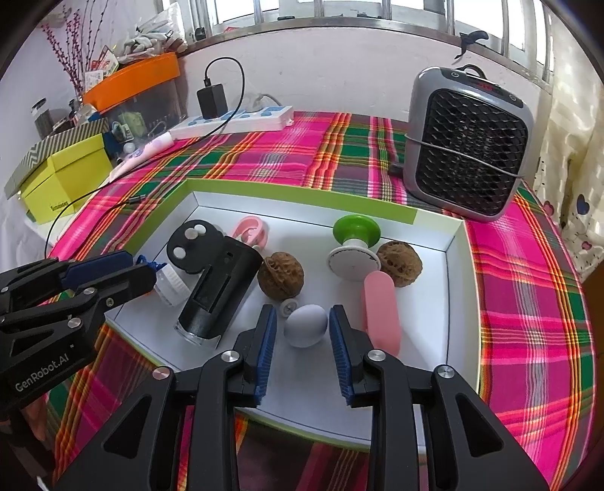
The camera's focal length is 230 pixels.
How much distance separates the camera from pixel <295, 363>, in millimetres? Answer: 121 millimetres
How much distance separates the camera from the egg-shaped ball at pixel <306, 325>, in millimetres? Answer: 112 millimetres
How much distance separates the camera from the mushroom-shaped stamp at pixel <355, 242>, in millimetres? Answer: 137 millimetres
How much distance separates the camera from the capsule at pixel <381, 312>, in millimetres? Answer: 112 millimetres
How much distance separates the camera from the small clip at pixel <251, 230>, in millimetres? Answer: 167 millimetres
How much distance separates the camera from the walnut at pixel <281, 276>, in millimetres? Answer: 133 millimetres
